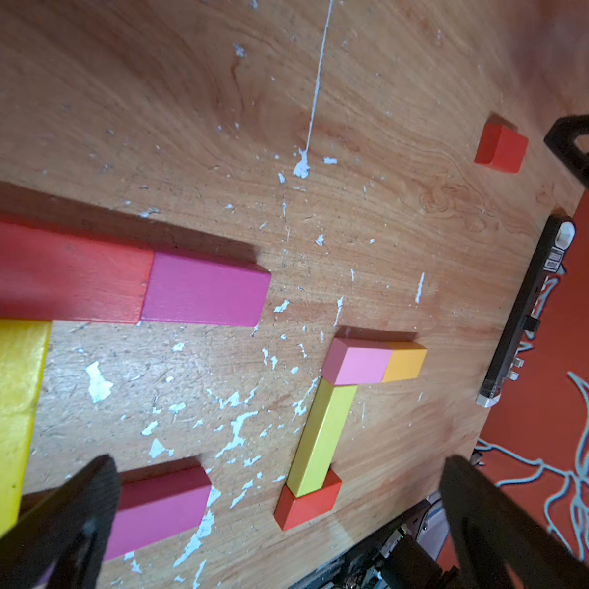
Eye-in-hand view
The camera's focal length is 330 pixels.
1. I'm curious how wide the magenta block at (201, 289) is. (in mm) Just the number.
29
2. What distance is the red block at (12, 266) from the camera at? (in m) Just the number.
0.104
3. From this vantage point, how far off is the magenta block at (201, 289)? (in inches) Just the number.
5.7
